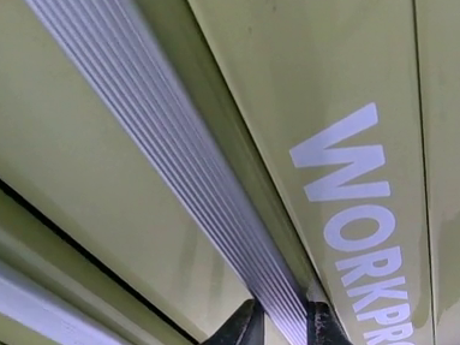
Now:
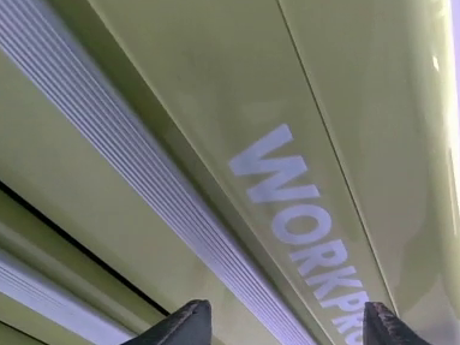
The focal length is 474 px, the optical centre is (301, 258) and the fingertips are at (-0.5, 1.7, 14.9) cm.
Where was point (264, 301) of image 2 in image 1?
[290, 308]
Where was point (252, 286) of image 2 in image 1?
[281, 292]
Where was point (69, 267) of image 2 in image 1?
[69, 275]
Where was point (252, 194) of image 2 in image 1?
[310, 190]
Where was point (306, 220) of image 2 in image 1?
[367, 223]
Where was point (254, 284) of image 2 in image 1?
[283, 290]
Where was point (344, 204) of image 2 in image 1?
[414, 206]
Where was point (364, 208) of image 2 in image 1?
[434, 212]
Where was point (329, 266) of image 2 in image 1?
[378, 276]
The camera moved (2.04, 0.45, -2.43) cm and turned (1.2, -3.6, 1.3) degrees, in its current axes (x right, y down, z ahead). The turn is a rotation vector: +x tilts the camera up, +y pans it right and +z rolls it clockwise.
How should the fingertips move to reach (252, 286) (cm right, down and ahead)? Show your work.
In image 1: (281, 292)
Lens distortion: small
With the camera's turn undone = (281, 292) rotated by (-1.2, 3.6, -1.3) degrees = (312, 302)
Disparity in x = 312 - 252 = 60 px
Pixels from centre = 312 - 301 = 11 px
Depth = (focal length * move right - pixels from centre * move ahead) / disparity = (474 * 2.04 - 11 * (-2.43)) / 60 = (966.96 - (-26.73)) / 60 = 993.69 / 60 = 16.6 cm
Right of the camera = (x - centre x) * depth / focal length = (252 - 301) * 16.6 / 474 = -1.7 cm
Down from the camera = (y - centre y) * depth / focal length = (286 - 258) * 16.6 / 474 = 1.0 cm
From the fingertips = (right, down, depth) - fingertips = (-1.7, 1.0, 16.6) - (-0.5, 1.7, 14.9) = (-1.2, -0.7, 1.7) cm
Would closing now pinch that exact spot? no
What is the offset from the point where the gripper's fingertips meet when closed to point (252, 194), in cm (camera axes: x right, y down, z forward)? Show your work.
In image 1: (310, 190)
Lens distortion: small
With the camera's turn undone = (310, 190) rotated by (-1.2, 3.6, -1.3) degrees = (338, 199)
Disparity in x = 338 - 252 = 86 px
Pixels from centre = 338 - 301 = 37 px
Depth = (focal length * move right - pixels from centre * move ahead) / disparity = (474 * 2.04 - 37 * (-2.43)) / 86 = (966.96 - (-89.91)) / 86 = 1056.87 / 86 = 12.3 cm
Right of the camera = (x - centre x) * depth / focal length = (252 - 301) * 12.3 / 474 = -1.3 cm
Down from the camera = (y - centre y) * depth / focal length = (194 - 258) * 12.3 / 474 = -1.7 cm
From the fingertips = (right, down, depth) - fingertips = (-1.3, -1.7, 12.3) - (-0.5, 1.7, 14.9) = (-0.8, -3.4, -2.6) cm
Would closing now pinch that exact spot? no
